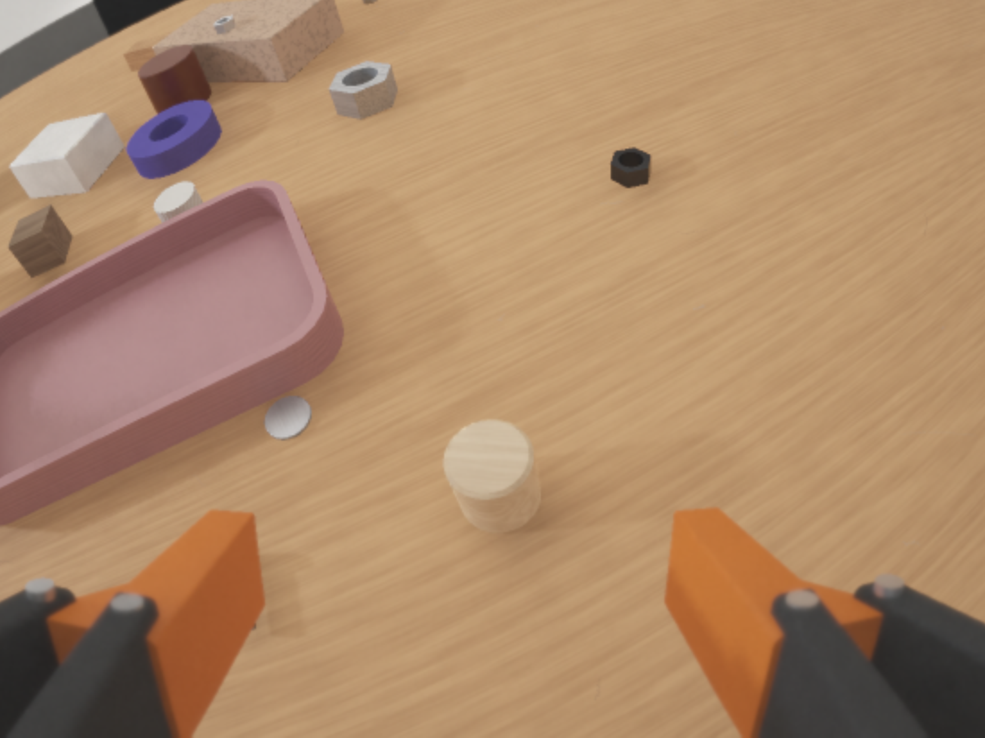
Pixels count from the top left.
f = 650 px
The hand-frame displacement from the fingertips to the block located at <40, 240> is 27 cm left, 7 cm up and 24 cm forward.
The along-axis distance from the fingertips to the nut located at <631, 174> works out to 20 cm.
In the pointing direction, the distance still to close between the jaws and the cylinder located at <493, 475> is 8 cm.
